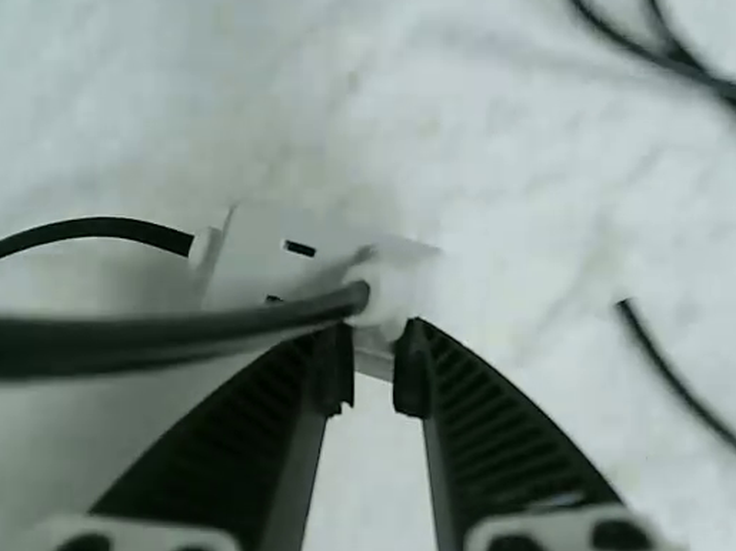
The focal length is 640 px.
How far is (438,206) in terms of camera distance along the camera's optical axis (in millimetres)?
185

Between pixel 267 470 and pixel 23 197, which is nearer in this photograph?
pixel 267 470

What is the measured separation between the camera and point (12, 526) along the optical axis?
0.178 meters

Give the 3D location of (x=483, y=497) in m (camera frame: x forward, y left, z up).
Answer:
(0.088, -0.016, -0.030)

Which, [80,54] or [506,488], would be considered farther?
[80,54]

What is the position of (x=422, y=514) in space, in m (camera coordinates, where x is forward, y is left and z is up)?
(0.173, -0.015, -0.063)

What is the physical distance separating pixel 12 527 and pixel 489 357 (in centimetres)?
13.4

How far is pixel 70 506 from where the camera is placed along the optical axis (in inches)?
6.99

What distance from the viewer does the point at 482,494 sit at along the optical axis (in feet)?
0.291

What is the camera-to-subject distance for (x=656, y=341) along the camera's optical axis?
17.6cm

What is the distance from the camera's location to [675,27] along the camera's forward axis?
188 mm

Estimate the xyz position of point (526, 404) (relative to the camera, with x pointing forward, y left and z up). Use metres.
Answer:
(0.107, -0.026, -0.022)

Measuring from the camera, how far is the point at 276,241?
144 mm

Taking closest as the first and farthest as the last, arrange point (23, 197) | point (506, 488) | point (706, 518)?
point (506, 488)
point (706, 518)
point (23, 197)

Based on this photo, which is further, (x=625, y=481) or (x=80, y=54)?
(x=80, y=54)

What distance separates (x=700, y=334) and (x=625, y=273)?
2.6 cm

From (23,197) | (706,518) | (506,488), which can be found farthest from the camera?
(23,197)

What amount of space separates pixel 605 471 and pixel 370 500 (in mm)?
63

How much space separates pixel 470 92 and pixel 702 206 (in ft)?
0.246

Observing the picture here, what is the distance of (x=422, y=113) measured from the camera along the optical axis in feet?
0.618

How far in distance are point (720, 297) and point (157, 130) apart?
169 millimetres

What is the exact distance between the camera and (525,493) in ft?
0.289

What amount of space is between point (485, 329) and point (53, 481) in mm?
122
